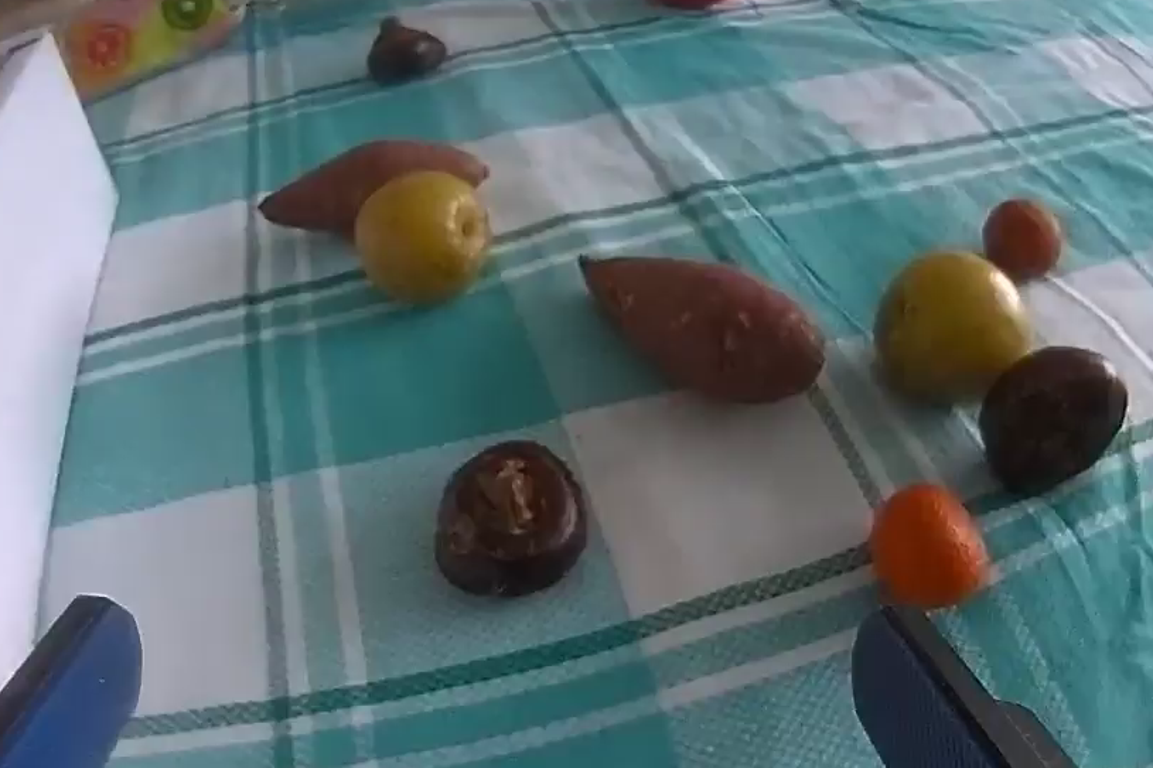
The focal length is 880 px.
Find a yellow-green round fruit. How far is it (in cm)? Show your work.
Location: (426, 229)
Endpoints: (362, 268), (483, 207)
Span in pixels = √((483 − 362)² + (268 − 207)²) = 136 px
Physical span ≈ 4.8 cm
Depth = focal length × physical span ÷ span in pixels = 880 × 4.8 ÷ 136 = 31.1 cm
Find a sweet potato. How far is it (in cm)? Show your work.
Location: (716, 331)
Endpoints: (675, 383), (719, 264)
Span in pixels = √((719 − 675)² + (383 − 264)²) = 127 px
Physical span ≈ 3.9 cm
Depth = focal length × physical span ÷ span in pixels = 880 × 3.9 ÷ 127 = 27.0 cm
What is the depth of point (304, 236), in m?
0.365
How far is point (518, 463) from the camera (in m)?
0.239
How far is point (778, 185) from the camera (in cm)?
34.4
